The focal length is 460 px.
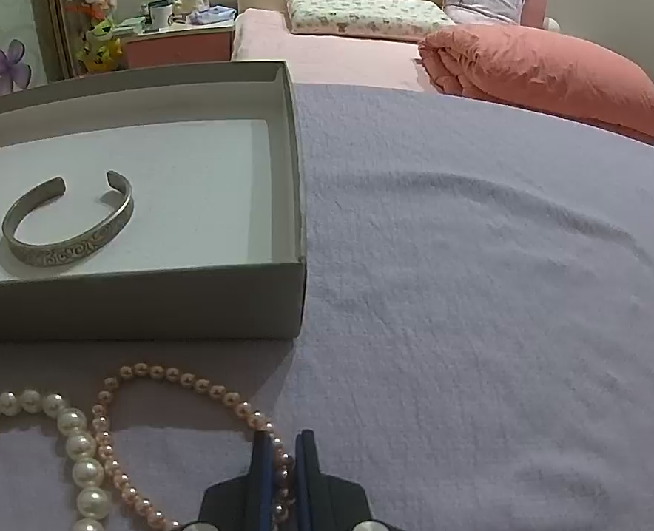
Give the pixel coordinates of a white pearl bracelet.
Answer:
(78,447)

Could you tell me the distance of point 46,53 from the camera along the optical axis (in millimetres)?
1658

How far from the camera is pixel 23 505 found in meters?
0.098

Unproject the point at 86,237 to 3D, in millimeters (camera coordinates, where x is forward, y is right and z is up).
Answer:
(175, -101, 15)

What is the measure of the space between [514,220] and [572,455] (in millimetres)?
130

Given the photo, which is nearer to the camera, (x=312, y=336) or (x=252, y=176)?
(x=312, y=336)

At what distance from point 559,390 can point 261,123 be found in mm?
225

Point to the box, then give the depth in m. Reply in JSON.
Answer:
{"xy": [27, 317], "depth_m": 0.129}

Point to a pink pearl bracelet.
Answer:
(167, 376)

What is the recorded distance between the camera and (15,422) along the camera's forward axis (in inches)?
4.64

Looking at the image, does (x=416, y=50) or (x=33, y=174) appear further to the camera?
(x=416, y=50)

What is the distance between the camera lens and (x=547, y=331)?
0.168 m

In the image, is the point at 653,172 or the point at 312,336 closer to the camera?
the point at 312,336

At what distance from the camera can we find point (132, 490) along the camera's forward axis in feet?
0.347

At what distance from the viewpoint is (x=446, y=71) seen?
1.222 metres

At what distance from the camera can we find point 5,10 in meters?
1.251

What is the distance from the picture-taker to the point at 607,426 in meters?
0.136

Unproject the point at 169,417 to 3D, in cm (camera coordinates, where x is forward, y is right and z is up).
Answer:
(12.7, -4.8, -4.6)

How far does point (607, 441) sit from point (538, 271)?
86mm

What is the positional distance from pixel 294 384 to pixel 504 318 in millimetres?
88
